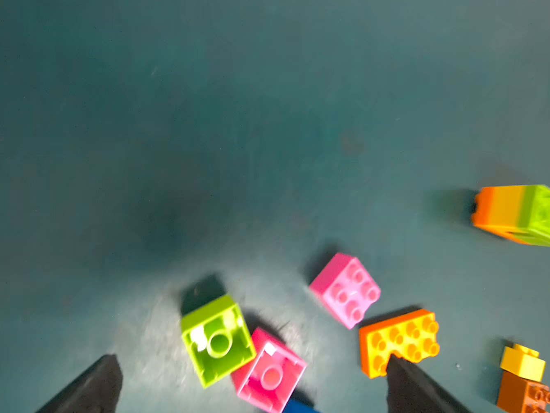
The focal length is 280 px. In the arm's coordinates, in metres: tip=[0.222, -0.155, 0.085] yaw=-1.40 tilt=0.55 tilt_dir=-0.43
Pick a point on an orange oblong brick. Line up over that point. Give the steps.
Orange oblong brick: at (403, 336)
Going straight down, the gripper lands at: (222, 318)
Error right in the picture ≈ 0.129 m
Error up in the picture ≈ -0.028 m
Picture right, in the arm's axes = (cos(yaw), sin(yaw)) = (cos(-1.40), sin(-1.40)) = (0.170, -0.985)
Picture up, in the arm's axes = (-sin(yaw), cos(yaw)) = (0.985, 0.170)
Move = error right · picture right + error up · picture up = 0.129 · (0.170, -0.985) + (-0.028) · (0.985, 0.170) = (-0.006, -0.132) m
Target = tip + move = (0.222, -0.155) + (-0.006, -0.132) = (0.216, -0.287) m
Length of the move = √((-0.006)² + (-0.132)²) = 0.132 m
Lined up already (within 0.02 m)? 0.132 ≥ 0.02, so no
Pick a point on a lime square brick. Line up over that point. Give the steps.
Lime square brick: at (217, 339)
Going straight down, the gripper lands at: (222, 318)
Error right in the picture ≈ -0.003 m
Error up in the picture ≈ -0.011 m
Picture right, in the arm's axes = (cos(yaw), sin(yaw)) = (cos(-1.40), sin(-1.40)) = (0.170, -0.985)
Picture up, in the arm's axes = (-sin(yaw), cos(yaw)) = (0.985, 0.170)
Move = error right · picture right + error up · picture up = -0.003 · (0.170, -0.985) + (-0.011) · (0.985, 0.170) = (-0.011, 0.001) m
Target = tip + move = (0.222, -0.155) + (-0.011, 0.001) = (0.211, -0.154) m
Length of the move = √((-0.011)² + 0.001²) = 0.011 m
Lined up already (within 0.02 m)? 0.011 < 0.02, so yes
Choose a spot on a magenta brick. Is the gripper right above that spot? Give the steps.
Magenta brick: at (345, 288)
Going straight down, the gripper lands at: (222, 318)
Error right in the picture ≈ 0.077 m
Error up in the picture ≈ 0.009 m
Picture right, in the arm's axes = (cos(yaw), sin(yaw)) = (cos(-1.40), sin(-1.40)) = (0.170, -0.985)
Picture up, in the arm's axes = (-sin(yaw), cos(yaw)) = (0.985, 0.170)
Move = error right · picture right + error up · picture up = 0.077 · (0.170, -0.985) + 0.009 · (0.985, 0.170) = (0.022, -0.074) m
Target = tip + move = (0.222, -0.155) + (0.022, -0.074) = (0.244, -0.229) m
Length of the move = √(0.022² + (-0.074)²) = 0.077 m
Lined up (within 0.02 m)? 0.077 ≥ 0.02, so no
